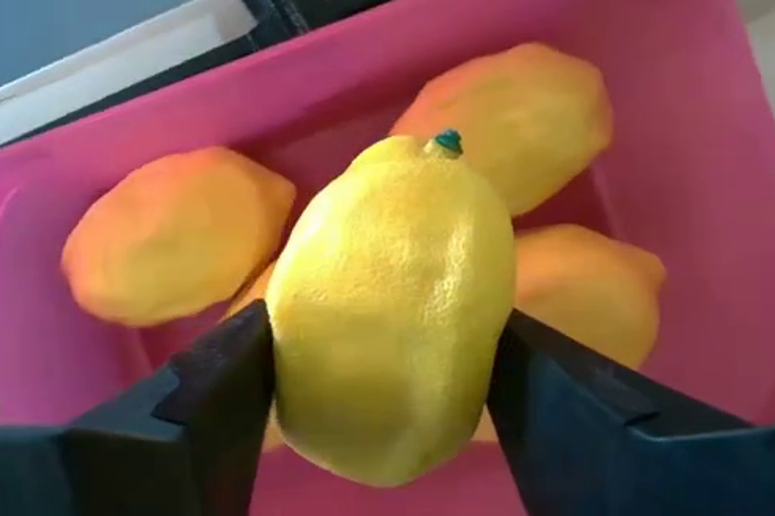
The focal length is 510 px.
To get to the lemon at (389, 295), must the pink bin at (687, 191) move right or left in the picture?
left

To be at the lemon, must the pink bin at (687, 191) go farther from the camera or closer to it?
closer

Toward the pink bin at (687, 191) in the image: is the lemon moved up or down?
up

